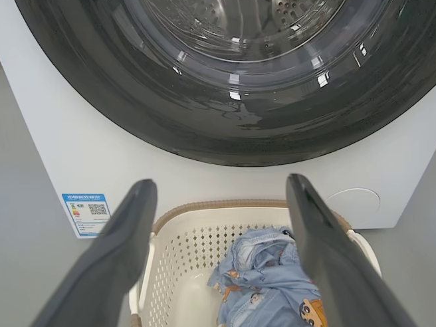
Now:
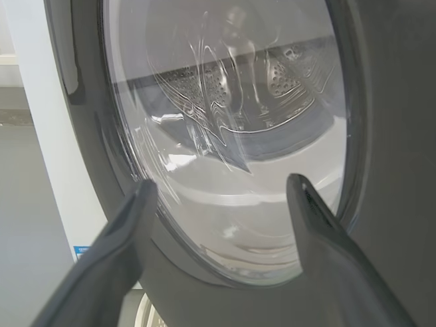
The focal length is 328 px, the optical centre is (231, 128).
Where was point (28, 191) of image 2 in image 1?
[15, 138]
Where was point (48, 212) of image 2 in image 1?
[37, 158]
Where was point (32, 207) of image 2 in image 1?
[21, 154]
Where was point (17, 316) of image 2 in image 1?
[10, 264]
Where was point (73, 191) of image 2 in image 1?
[54, 134]
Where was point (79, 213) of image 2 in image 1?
[64, 158]
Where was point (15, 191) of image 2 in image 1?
[1, 137]
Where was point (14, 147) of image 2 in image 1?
out of view
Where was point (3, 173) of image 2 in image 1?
out of view
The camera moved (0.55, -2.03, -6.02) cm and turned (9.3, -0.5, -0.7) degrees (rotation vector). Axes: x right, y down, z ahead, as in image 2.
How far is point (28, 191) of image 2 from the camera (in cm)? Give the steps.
Same point in image 1: (15, 138)
Lens distortion: small
With the camera's turn undone = (15, 138) rotated by (-9.3, 0.5, 0.7) degrees = (15, 189)
Disparity in x = 15 - 28 = -13 px
Pixels from centre = 15 - 231 = -216 px
Depth = (focal length * move right - pixels from centre * move ahead) / disparity = (328 * 0.55 - (-216) * (-6.02)) / (-13) = (180.4 - 1300.32) / (-13) = -1119.92 / (-13) = 86.1 cm
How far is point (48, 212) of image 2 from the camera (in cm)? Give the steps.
Same point in image 1: (37, 158)
Lens distortion: small
With the camera's turn undone = (37, 158) rotated by (-9.3, 0.5, 0.7) degrees = (35, 210)
Disparity in x = 35 - 48 = -13 px
Pixels from centre = 35 - 231 = -196 px
Depth = (focal length * move right - pixels from centre * move ahead) / disparity = (328 * 0.55 - (-196) * (-6.02)) / (-13) = (180.4 - 1179.92) / (-13) = -999.52 / (-13) = 76.9 cm
